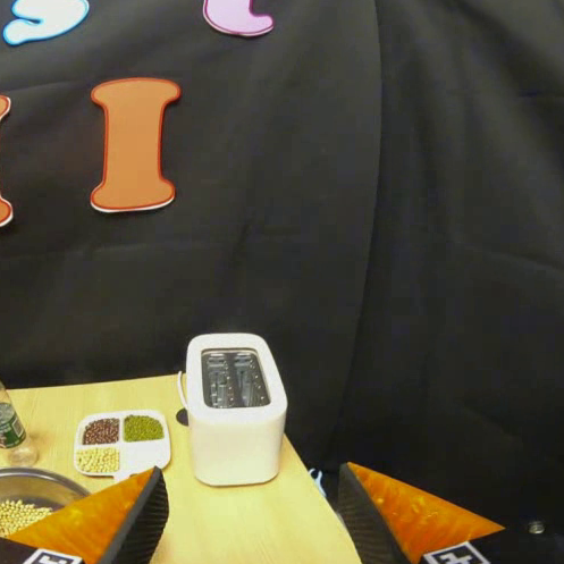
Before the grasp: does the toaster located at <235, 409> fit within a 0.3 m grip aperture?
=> Yes
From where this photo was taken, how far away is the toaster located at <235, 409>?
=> Around 40.9 cm
